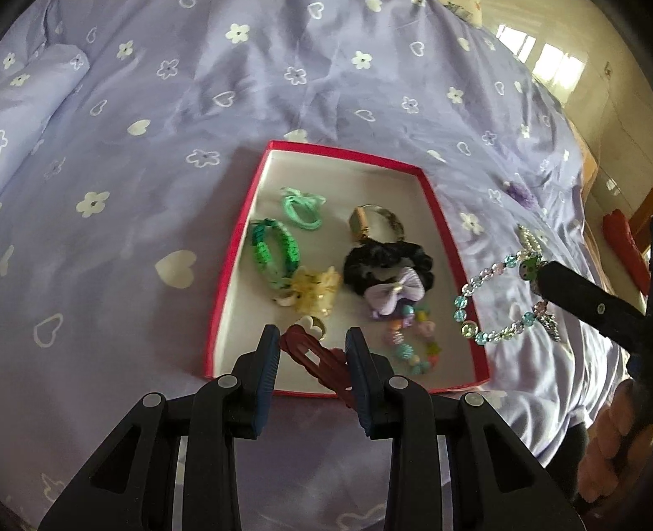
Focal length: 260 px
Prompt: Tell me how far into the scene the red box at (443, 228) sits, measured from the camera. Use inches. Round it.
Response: It's roughly 10 inches from the lens.

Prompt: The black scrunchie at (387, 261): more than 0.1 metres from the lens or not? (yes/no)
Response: yes

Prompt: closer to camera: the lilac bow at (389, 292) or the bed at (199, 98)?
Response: It looks like the lilac bow is nearer.

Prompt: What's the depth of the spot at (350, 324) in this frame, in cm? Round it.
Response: 20 centimetres from the camera.

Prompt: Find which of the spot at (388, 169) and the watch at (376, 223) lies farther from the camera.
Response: The spot at (388, 169).

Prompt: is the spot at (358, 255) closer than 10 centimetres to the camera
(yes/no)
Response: no

